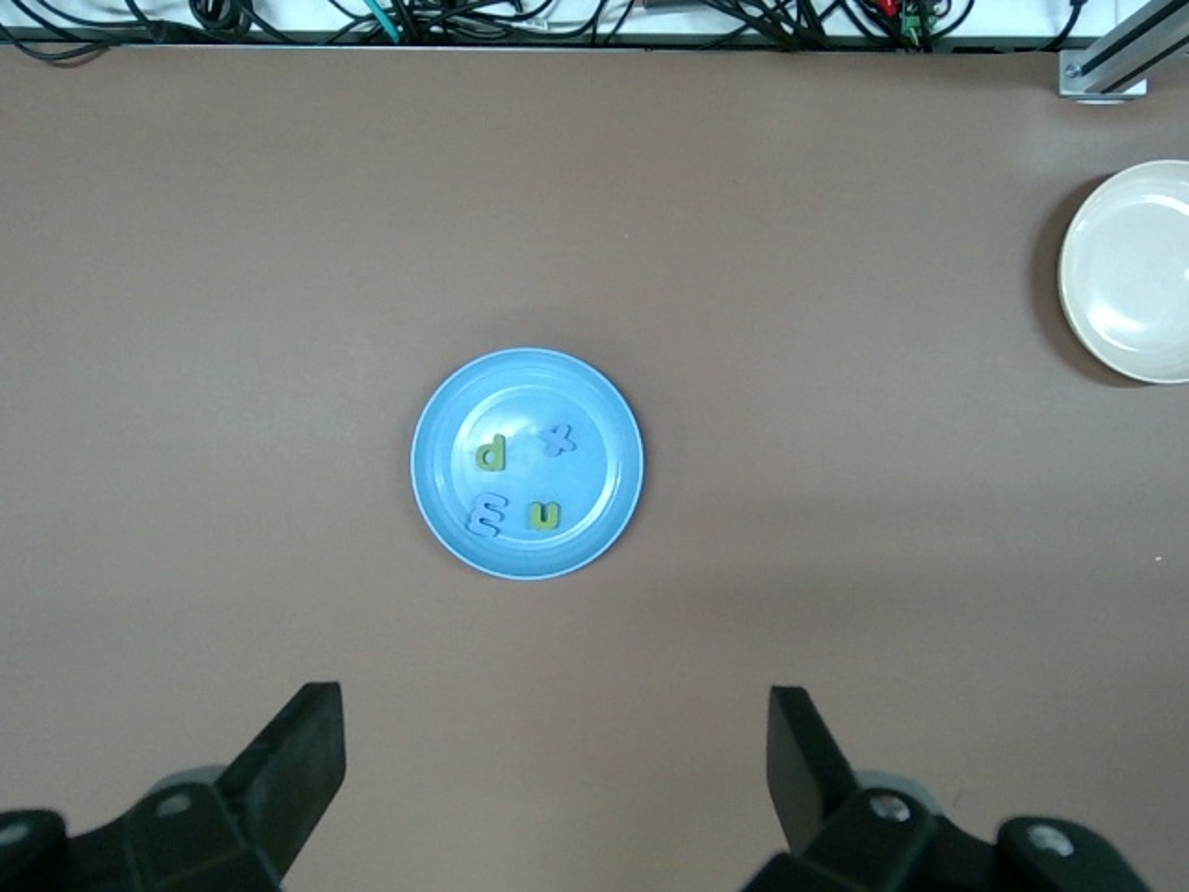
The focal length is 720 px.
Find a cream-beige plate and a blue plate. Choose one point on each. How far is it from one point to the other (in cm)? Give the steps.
Cream-beige plate: pixel (1136, 272), depth ≈ 66.1 cm
Blue plate: pixel (528, 381), depth ≈ 63.8 cm
Offset across the image ≈ 57.0 cm
Depth offset = 66.1 - 63.8 = 2.3 cm
Total distance = sqrt(offset across the image^2 + depth offset^2) = sqrt(57.0^2 + 2.3^2) = 57.0 cm
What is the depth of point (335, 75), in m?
0.638
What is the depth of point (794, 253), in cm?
65.5
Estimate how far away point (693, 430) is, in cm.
65.2
